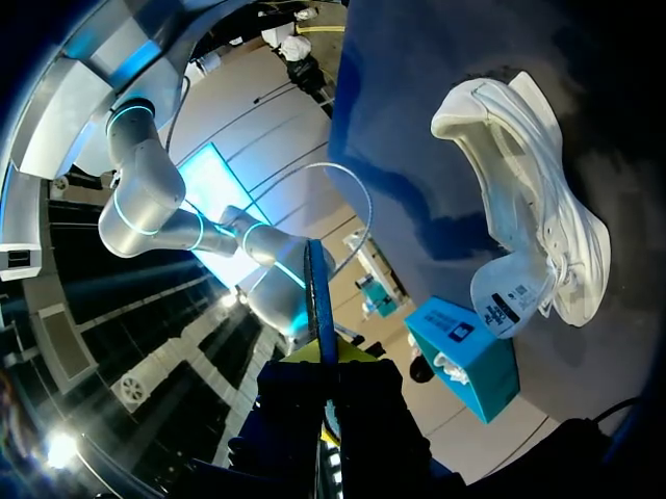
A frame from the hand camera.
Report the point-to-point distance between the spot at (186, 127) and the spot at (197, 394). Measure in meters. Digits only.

4.77

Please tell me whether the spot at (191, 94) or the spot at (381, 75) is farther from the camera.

spot at (191, 94)

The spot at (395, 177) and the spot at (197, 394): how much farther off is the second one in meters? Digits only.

2.82

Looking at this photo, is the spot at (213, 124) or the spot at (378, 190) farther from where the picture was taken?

spot at (213, 124)

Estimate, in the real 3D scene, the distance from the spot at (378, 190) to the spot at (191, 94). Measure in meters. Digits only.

2.58

